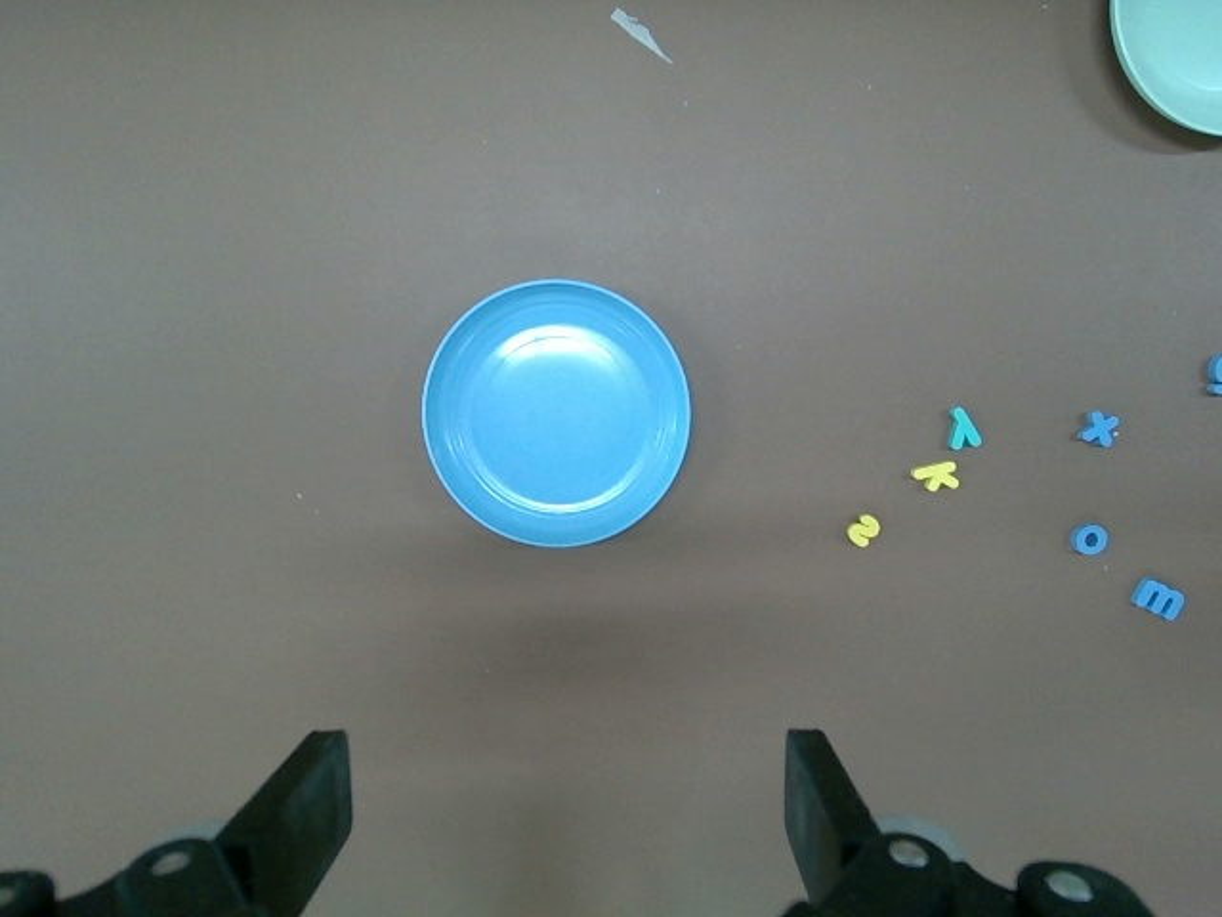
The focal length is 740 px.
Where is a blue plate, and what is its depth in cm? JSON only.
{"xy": [558, 405], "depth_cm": 56.2}
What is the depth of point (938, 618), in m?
0.59
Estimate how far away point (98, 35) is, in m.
0.53
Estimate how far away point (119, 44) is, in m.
0.53
